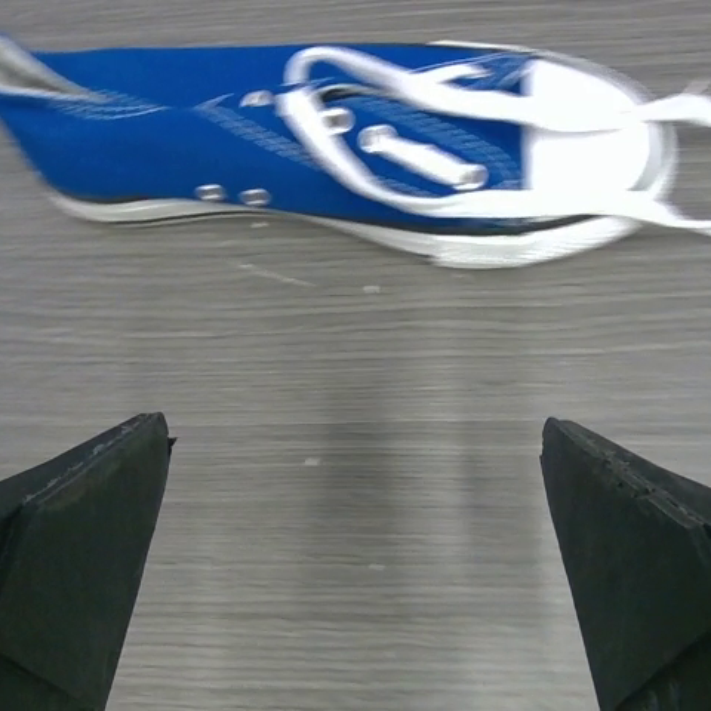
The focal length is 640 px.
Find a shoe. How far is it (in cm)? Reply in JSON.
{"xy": [480, 154], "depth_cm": 21.7}
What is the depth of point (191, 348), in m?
0.260
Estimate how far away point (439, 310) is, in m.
0.257
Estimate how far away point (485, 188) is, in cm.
21.9
